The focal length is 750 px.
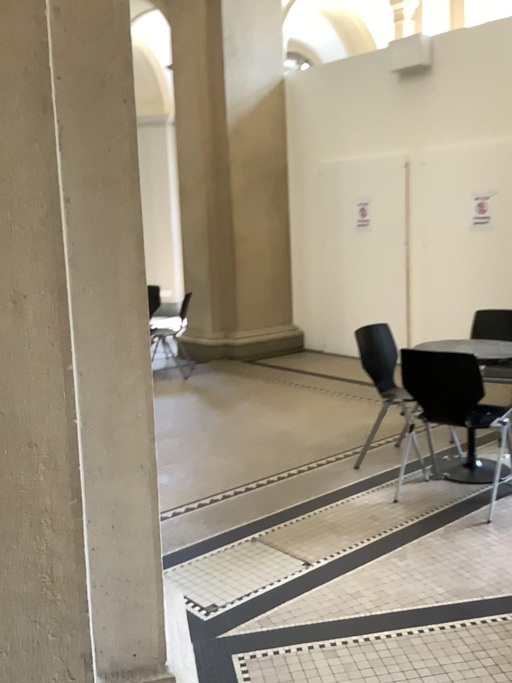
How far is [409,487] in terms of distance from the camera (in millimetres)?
4014

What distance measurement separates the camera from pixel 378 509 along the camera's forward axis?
3.76 meters

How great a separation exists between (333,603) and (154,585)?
109 cm

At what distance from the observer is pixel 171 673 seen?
2294 millimetres

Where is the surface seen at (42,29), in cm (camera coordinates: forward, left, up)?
(158, 45, 65)

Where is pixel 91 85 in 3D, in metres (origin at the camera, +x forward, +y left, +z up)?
(1.78, 0.39, 0.61)

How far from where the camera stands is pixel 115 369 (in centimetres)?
189

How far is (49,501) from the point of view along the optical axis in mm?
1726

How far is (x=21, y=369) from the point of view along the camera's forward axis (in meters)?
1.67

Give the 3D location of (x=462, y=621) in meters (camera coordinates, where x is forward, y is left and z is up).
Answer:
(2.66, -0.73, -0.99)

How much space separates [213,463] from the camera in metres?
4.55

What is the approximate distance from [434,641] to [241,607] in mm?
720

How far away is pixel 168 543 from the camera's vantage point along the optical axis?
11.4 ft

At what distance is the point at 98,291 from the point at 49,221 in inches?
10.4

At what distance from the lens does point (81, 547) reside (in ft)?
5.83

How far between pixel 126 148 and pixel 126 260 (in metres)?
0.27
